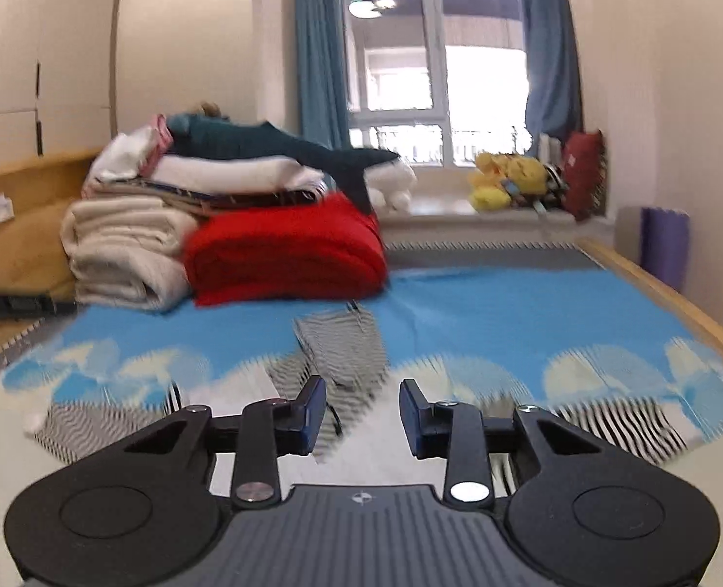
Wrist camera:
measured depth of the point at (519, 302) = 88.2 cm
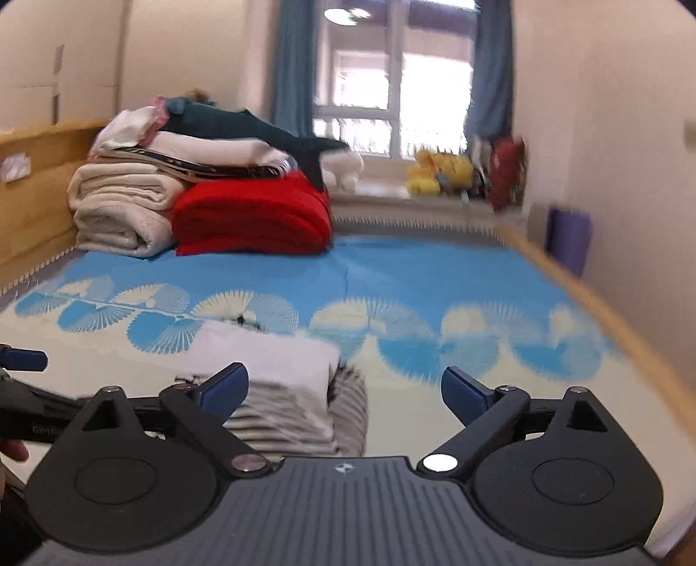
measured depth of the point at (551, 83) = 112.8 cm
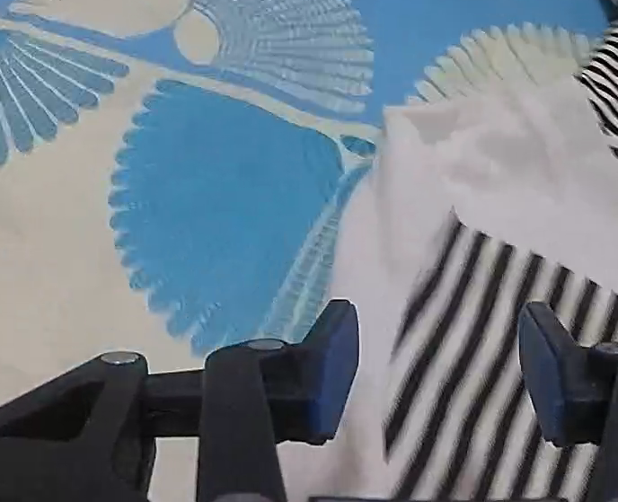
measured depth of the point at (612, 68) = 39.9 cm
